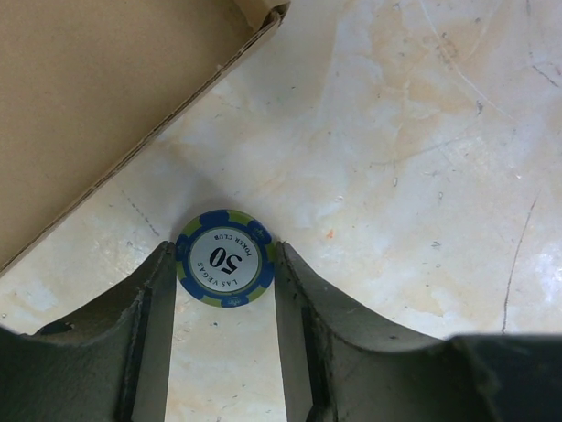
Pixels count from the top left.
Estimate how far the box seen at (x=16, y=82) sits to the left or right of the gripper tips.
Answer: Just about 7.6 centimetres left.
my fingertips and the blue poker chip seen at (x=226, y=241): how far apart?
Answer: Something like 0.5 centimetres.
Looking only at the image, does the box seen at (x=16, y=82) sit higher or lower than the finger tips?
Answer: In the image, the box seen at (x=16, y=82) appears higher than the finger tips.
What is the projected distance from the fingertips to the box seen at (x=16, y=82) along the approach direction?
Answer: About 4.2 centimetres, forward only.
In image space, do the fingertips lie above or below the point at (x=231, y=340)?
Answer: In the photo, the fingertips are above the point at (x=231, y=340).
